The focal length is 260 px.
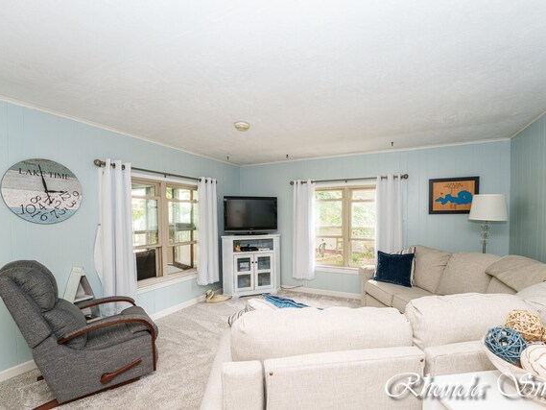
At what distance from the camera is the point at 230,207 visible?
15.3 ft

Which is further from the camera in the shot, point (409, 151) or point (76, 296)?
point (409, 151)

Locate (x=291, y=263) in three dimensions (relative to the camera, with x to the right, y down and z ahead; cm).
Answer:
(35, 110, 489)

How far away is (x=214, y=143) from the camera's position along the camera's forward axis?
370 cm

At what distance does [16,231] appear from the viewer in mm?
2460

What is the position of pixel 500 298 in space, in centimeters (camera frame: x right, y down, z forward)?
(110, 45, 121)

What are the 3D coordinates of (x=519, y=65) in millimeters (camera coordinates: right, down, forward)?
(1653, -931, 1666)

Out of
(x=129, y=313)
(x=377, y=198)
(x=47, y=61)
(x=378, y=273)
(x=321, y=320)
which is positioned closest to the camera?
(x=321, y=320)

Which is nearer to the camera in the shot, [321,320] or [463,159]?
[321,320]

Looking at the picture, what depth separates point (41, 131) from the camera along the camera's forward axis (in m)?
2.62

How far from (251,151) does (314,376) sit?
350 centimetres

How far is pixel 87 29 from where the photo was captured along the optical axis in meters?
1.44

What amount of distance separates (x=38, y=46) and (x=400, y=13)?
202 centimetres

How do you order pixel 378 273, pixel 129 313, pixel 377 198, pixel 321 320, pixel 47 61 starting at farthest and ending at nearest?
pixel 377 198, pixel 378 273, pixel 129 313, pixel 47 61, pixel 321 320

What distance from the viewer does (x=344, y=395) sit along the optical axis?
40.8 inches

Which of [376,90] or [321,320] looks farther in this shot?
[376,90]

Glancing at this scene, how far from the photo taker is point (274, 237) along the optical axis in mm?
4730

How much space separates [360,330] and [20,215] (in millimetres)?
3003

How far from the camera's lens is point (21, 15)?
1.36 metres

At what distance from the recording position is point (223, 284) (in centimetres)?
459

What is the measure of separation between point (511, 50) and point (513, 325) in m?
1.58

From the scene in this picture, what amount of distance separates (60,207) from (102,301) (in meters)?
1.03

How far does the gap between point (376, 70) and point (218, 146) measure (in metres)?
2.57
